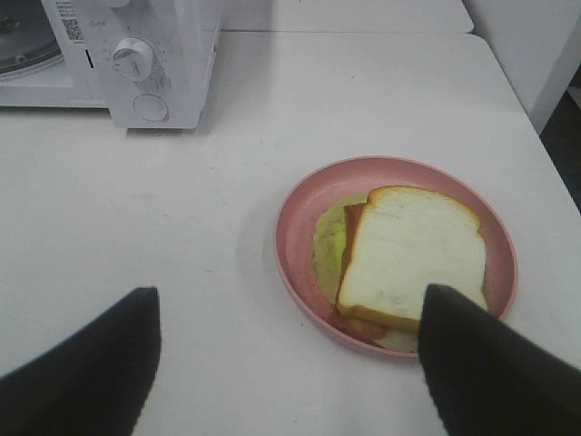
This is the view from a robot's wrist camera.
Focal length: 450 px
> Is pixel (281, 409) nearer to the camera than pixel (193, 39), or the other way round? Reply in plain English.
Pixel (281, 409) sits closer.
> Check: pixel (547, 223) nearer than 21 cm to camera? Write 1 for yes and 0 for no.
0
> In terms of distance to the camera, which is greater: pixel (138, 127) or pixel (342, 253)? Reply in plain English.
Pixel (138, 127) is the more distant one.
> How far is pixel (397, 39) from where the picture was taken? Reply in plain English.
67.4 cm.
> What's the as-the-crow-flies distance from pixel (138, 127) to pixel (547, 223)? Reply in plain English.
About 44.3 cm, straight-line.
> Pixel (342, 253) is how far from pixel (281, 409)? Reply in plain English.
roughly 12.8 cm
